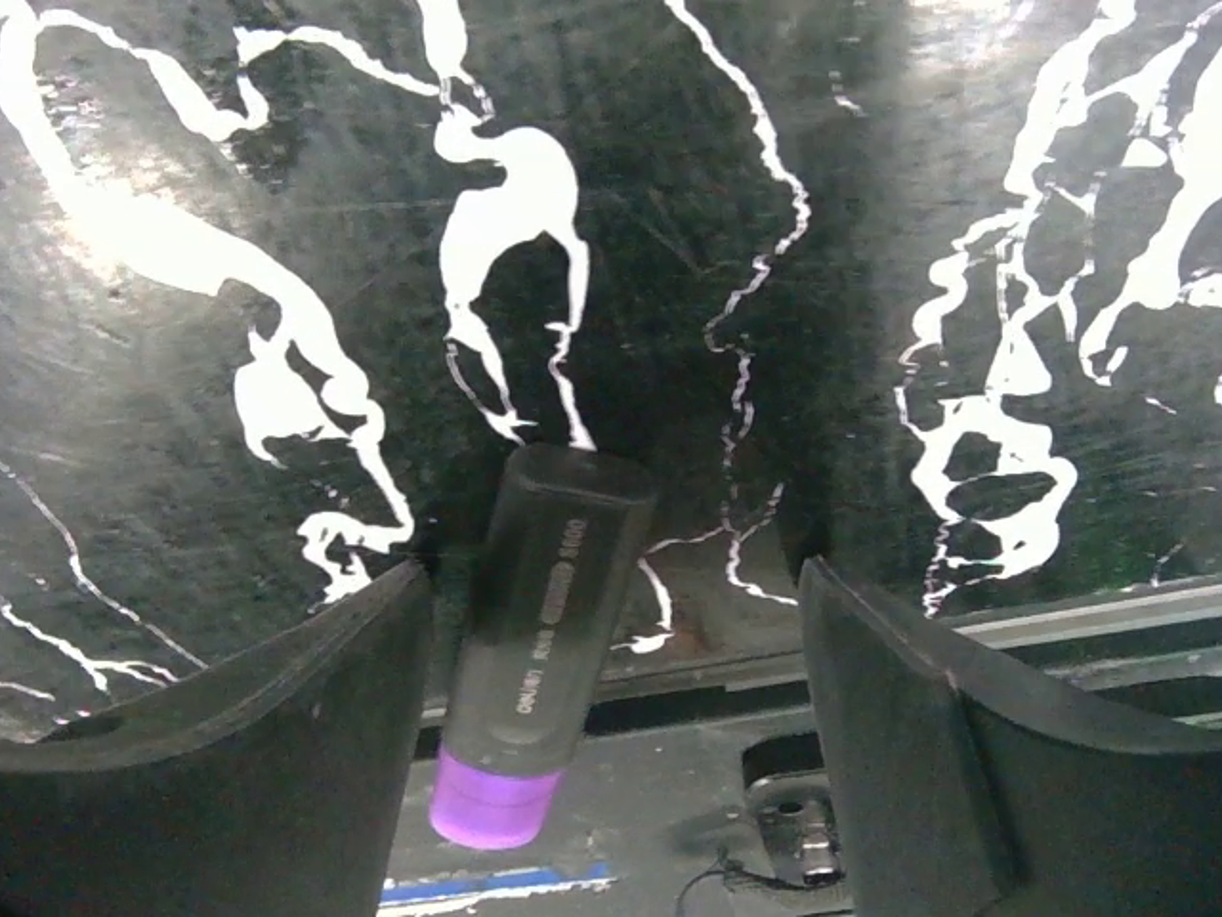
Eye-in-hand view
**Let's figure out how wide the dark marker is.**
The true width of the dark marker is 2.4 cm.

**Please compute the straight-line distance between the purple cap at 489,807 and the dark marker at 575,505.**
The Euclidean distance from the purple cap at 489,807 to the dark marker at 575,505 measures 7.7 cm.

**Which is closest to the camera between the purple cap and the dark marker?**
Out of the purple cap and the dark marker, closest to the camera is the dark marker.

